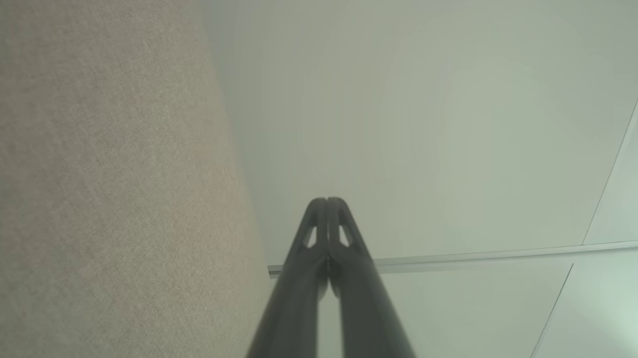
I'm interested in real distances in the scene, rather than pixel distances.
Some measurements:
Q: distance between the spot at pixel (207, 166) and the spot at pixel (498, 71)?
66.2 cm
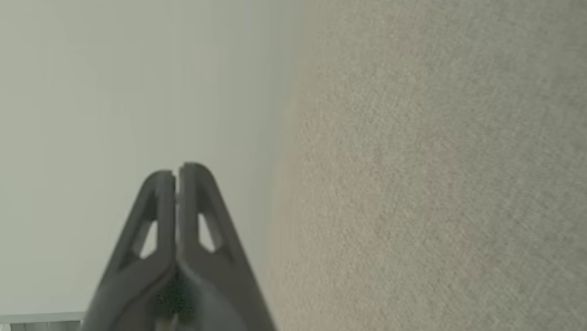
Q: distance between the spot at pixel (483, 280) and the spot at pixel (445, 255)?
2.3 cm
